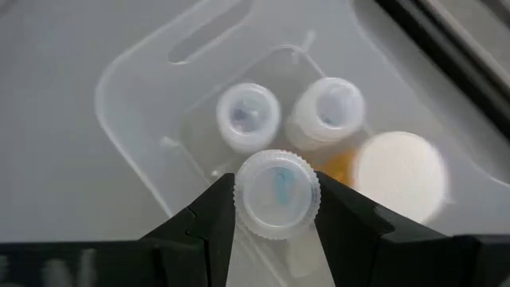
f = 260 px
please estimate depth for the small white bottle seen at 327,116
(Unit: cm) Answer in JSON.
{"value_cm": 12.9}
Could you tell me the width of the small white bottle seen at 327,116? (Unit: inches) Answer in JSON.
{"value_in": 1.2}
